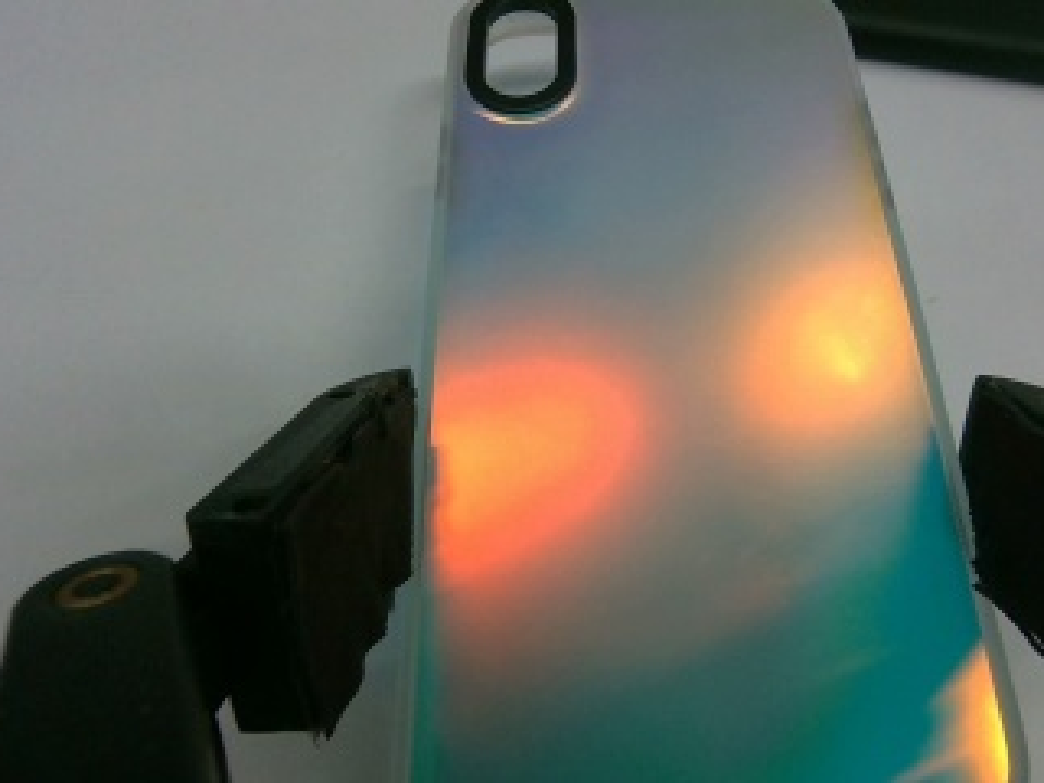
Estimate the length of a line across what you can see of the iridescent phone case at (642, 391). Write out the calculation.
Physical size ≈ 6.5 cm
Edges: (429, 391), (937, 391)
Apparent size = 937 - 429 = 508 px
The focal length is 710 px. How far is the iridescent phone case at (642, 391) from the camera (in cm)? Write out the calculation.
Distance from the camera = focal length * physical size / apparent size = 710 * 6.5 / 508 = 9.1 cm
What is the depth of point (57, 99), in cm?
15.1
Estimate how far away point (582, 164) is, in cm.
10.3
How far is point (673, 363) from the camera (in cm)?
9.1
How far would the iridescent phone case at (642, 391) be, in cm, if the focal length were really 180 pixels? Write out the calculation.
Distance from the camera = focal length * physical size / apparent size = 180 * 6.5 / 508 = 2.3 cm
